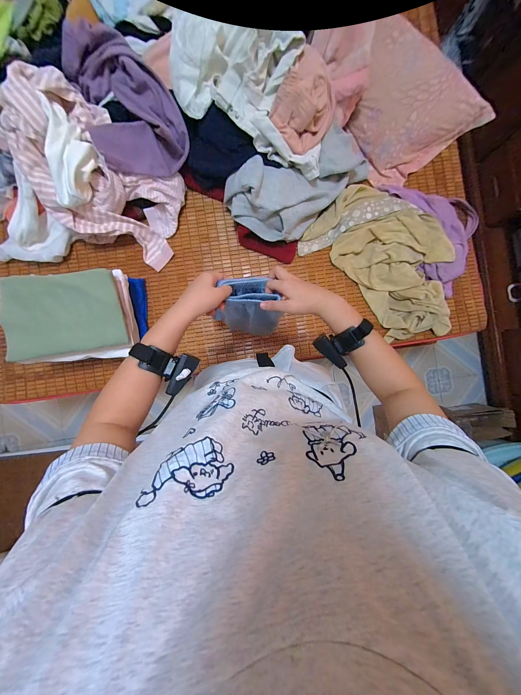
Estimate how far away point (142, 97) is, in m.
0.613
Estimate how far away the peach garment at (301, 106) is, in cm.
68.1
